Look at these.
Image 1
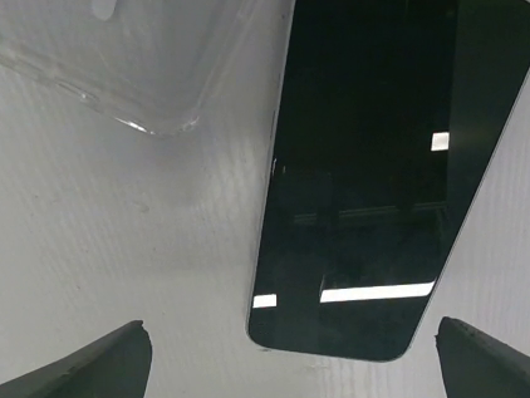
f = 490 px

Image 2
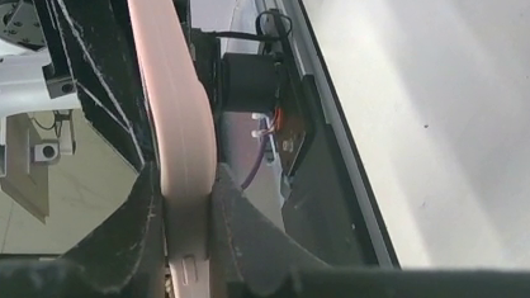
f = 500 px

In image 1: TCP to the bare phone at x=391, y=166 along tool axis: 5.0 cm.
